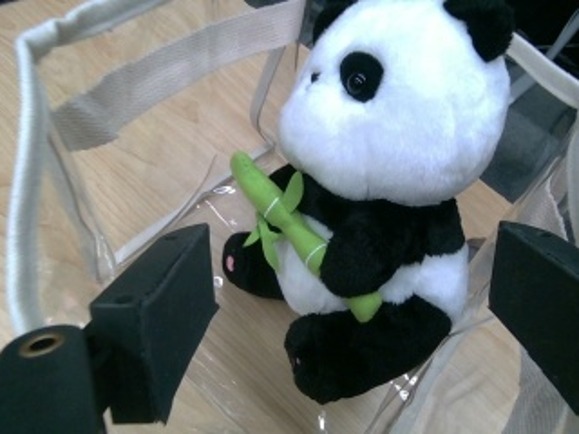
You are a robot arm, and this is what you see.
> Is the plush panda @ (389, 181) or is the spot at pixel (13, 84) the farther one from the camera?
spot at pixel (13, 84)
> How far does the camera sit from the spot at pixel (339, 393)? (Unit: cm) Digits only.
19.6
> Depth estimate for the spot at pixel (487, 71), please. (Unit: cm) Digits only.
16.8
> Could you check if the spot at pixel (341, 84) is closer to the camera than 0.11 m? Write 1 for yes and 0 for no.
0
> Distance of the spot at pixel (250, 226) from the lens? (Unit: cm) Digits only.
34.1
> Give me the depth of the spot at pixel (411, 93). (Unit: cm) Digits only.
17.0
